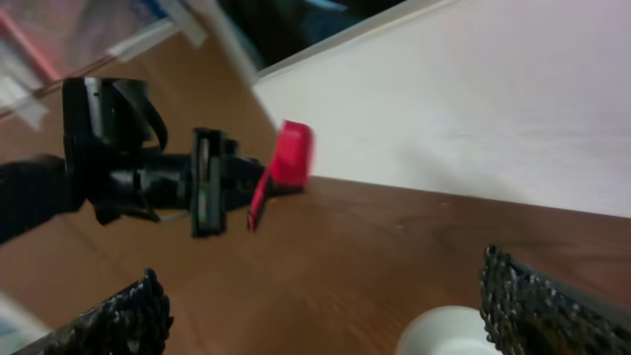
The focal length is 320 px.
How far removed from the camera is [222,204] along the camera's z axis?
28.3cm

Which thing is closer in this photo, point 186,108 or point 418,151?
point 418,151

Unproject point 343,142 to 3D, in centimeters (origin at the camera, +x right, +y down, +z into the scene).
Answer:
(8.2, -8.7, 84.2)

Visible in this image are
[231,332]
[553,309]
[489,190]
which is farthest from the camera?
[231,332]

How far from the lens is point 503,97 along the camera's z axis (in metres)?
0.460

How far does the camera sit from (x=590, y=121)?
1.312 ft

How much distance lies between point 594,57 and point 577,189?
0.654 feet

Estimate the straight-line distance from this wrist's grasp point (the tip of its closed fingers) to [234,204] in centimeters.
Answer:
20.3

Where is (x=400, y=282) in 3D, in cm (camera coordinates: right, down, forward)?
(15.1, 18.2, 54.3)

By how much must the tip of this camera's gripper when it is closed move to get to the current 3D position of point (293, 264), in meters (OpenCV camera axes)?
(-0.044, 0.171, 0.647)

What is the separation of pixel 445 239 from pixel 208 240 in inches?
27.10

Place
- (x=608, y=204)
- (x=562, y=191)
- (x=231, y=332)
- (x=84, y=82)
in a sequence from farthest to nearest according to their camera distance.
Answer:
1. (x=231, y=332)
2. (x=562, y=191)
3. (x=608, y=204)
4. (x=84, y=82)

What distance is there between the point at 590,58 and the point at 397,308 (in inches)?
16.28

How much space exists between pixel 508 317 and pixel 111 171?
12.47 inches

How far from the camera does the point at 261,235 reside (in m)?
0.944

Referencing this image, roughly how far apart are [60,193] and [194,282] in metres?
0.723

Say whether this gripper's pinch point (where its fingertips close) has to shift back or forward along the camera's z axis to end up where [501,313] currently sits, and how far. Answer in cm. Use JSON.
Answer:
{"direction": "back", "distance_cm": 1.8}

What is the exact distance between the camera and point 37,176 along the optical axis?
9.83 inches

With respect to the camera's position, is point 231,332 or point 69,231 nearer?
point 231,332

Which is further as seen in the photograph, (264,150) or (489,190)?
(264,150)

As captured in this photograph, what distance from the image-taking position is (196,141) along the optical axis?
0.285 meters

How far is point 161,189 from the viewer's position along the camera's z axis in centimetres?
28.9

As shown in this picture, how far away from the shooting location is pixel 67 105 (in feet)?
0.875

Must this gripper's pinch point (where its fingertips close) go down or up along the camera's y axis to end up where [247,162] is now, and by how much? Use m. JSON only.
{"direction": "up", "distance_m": 0.047}

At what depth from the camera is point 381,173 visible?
803mm

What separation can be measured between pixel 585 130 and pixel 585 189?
3.91 inches

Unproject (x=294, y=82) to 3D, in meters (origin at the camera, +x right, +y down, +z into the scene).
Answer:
(-0.047, -0.245, 0.838)
